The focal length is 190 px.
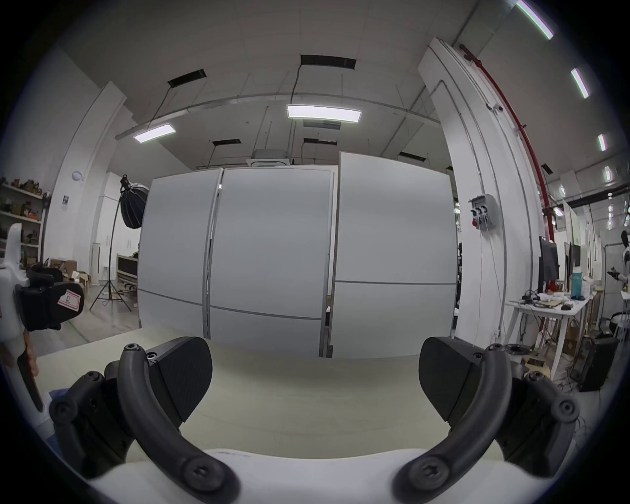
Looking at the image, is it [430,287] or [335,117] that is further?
[335,117]

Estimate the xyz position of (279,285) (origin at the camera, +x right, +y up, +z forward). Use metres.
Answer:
(-0.272, -0.254, 1.402)

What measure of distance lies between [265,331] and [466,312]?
2.327 metres

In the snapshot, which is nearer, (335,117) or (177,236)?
(177,236)

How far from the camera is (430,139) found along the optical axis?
188.57 inches

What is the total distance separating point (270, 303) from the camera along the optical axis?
4.560 ft

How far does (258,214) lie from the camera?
4.756 ft

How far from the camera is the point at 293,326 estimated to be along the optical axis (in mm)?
1375

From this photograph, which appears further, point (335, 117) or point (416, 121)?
point (416, 121)

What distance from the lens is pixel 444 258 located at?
4.674ft

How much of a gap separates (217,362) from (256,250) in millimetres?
880

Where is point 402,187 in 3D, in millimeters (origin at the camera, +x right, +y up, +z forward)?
(776, 570, 1470)

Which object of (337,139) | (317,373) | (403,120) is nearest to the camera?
(317,373)

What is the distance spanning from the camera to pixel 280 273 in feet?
4.624

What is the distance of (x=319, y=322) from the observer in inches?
54.19

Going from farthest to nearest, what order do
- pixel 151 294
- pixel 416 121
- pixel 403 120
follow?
pixel 403 120 → pixel 416 121 → pixel 151 294

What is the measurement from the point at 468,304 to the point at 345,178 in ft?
6.883

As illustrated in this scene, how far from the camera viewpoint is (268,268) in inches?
55.62

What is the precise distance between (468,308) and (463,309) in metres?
0.096

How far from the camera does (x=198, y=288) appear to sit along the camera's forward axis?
4.533 ft

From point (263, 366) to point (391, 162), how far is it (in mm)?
1833

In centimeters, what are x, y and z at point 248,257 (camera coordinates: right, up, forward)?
(-52.2, -3.6, 142.0)

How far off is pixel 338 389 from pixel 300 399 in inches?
6.97
